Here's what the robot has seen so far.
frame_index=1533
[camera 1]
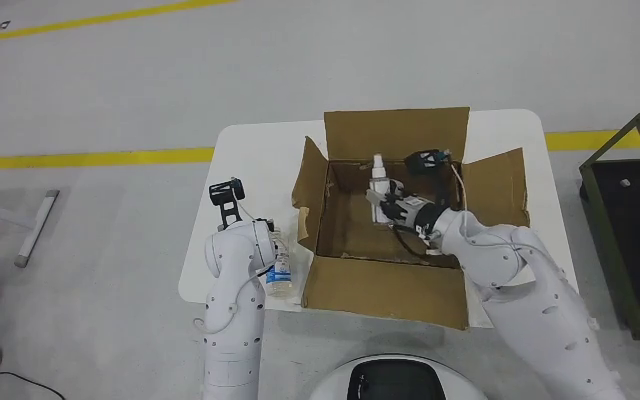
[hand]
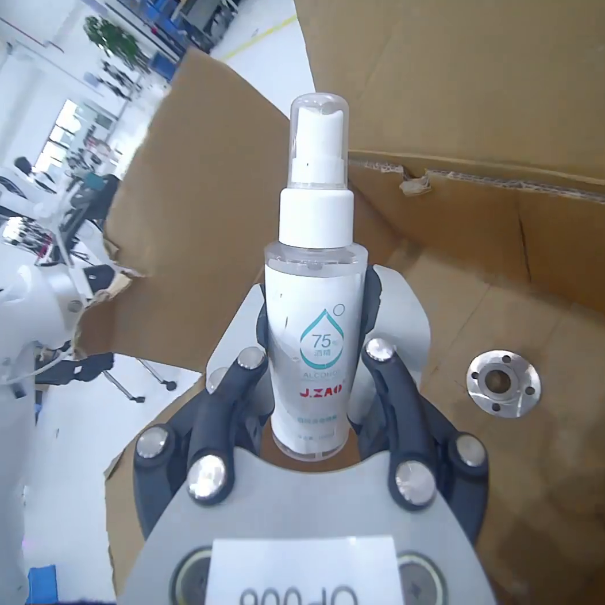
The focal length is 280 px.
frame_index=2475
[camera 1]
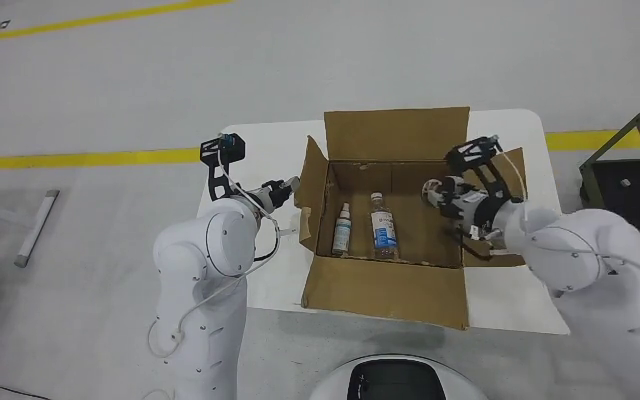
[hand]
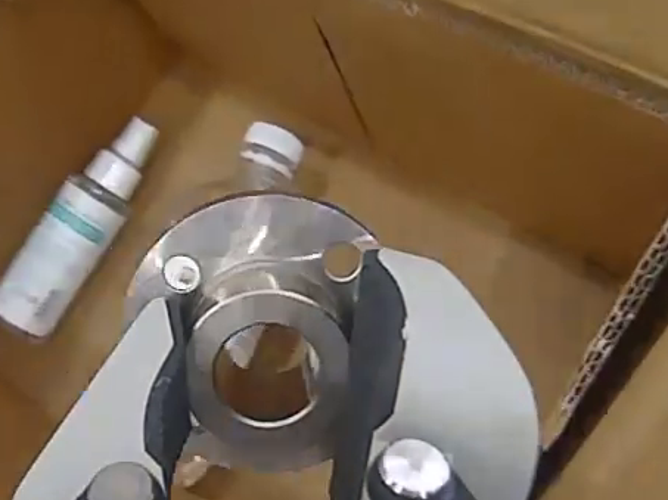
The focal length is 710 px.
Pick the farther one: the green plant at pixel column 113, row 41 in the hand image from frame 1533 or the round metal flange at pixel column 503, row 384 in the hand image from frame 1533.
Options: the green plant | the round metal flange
the green plant
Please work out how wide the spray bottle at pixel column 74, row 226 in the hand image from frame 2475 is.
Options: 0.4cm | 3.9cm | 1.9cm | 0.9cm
3.9cm
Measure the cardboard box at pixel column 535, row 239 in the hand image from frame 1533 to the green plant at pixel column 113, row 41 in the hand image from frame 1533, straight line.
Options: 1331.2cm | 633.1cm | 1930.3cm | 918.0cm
633.1cm
